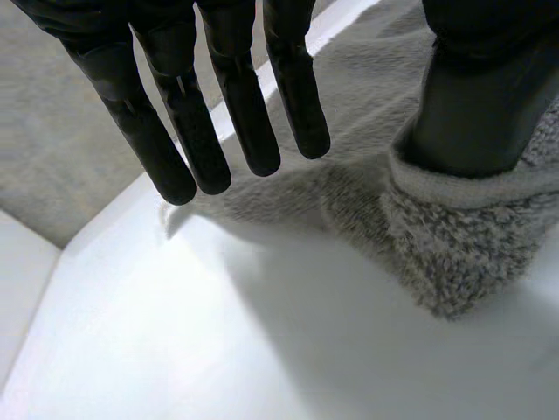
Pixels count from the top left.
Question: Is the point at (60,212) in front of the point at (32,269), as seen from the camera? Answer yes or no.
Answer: No

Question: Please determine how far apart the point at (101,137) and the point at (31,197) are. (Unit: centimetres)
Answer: About 15.9 centimeters

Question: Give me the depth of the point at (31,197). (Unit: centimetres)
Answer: About 59.0 centimeters

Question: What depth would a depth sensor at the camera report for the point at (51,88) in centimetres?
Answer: About 54.8 centimeters

